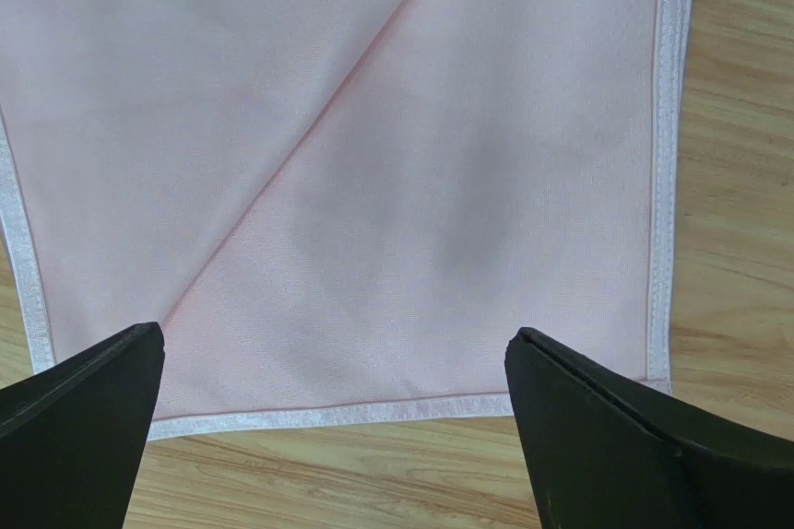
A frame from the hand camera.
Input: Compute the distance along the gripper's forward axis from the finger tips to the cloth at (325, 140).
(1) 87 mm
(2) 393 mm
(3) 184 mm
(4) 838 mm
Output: 1
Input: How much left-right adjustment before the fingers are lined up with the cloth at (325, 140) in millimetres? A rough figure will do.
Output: 2 mm to the left
